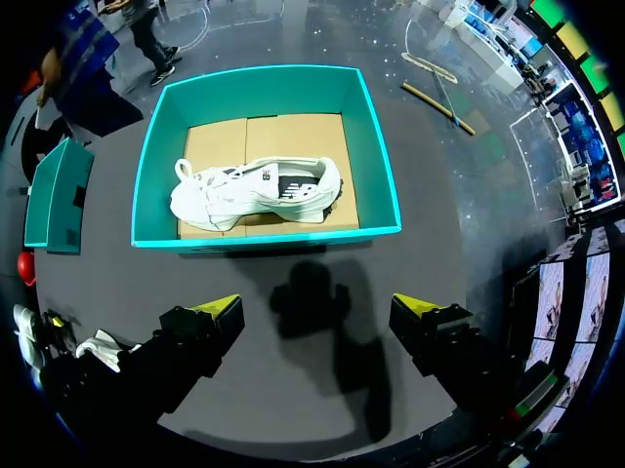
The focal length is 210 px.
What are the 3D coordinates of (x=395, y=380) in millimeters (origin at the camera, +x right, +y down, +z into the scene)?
(181, 346, 339)

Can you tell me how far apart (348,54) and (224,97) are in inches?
48.74

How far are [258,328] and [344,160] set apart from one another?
1.192 ft

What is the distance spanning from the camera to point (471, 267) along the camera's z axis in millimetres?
1273

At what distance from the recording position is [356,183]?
1.231ft

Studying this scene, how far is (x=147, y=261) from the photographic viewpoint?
0.32m

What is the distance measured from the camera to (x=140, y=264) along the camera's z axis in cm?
31.8

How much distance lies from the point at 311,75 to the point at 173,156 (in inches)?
11.89

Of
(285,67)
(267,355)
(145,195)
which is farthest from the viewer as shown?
(267,355)

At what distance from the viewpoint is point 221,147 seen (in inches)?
14.76

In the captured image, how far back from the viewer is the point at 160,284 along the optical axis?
1.046 ft

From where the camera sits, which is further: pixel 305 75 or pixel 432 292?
pixel 432 292

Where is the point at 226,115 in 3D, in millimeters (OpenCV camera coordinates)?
(-189, -235, 368)

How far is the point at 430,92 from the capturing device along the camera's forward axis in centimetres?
154.8

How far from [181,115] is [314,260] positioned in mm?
412

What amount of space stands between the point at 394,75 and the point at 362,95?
163.7cm

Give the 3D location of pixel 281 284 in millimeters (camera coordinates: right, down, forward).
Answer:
(-58, 104, 352)

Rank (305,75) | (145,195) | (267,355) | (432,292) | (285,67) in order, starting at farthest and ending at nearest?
(432,292) > (267,355) > (305,75) > (285,67) > (145,195)

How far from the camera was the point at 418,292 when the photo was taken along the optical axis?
1.248 ft

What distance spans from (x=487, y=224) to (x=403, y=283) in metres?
1.70

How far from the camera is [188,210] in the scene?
0.28 m

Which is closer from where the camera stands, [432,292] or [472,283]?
[432,292]

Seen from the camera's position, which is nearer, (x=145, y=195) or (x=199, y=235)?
(x=145, y=195)
